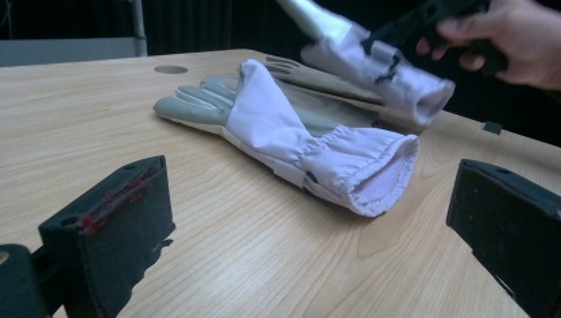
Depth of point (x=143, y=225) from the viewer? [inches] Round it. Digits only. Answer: 3
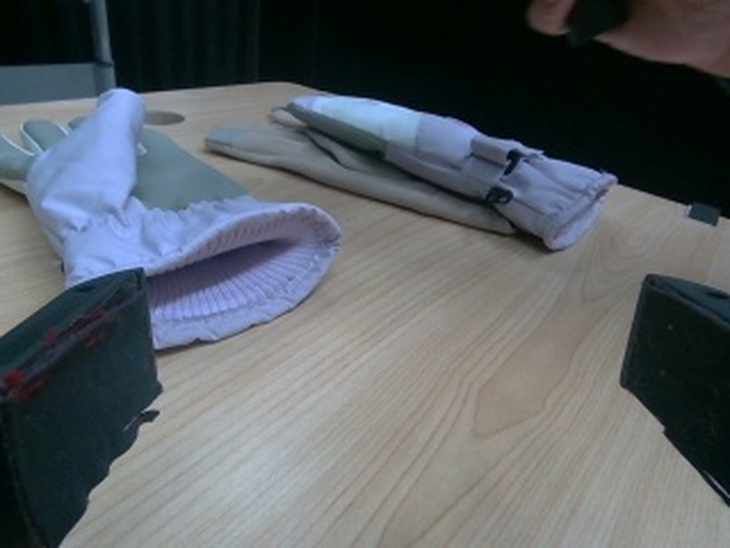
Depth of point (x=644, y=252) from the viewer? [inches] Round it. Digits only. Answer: 13
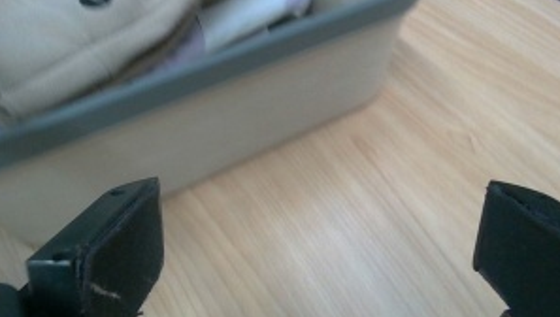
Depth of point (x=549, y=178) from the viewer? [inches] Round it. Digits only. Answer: 10
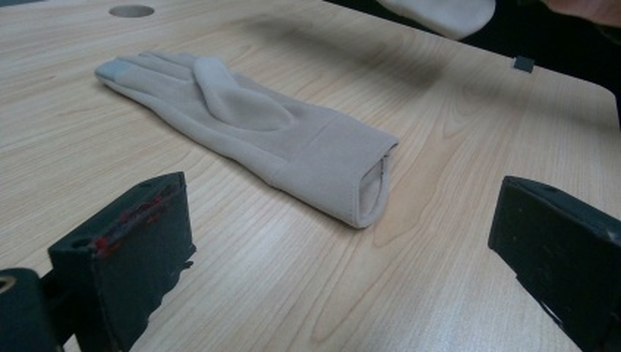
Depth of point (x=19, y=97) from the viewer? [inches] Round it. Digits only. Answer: 9
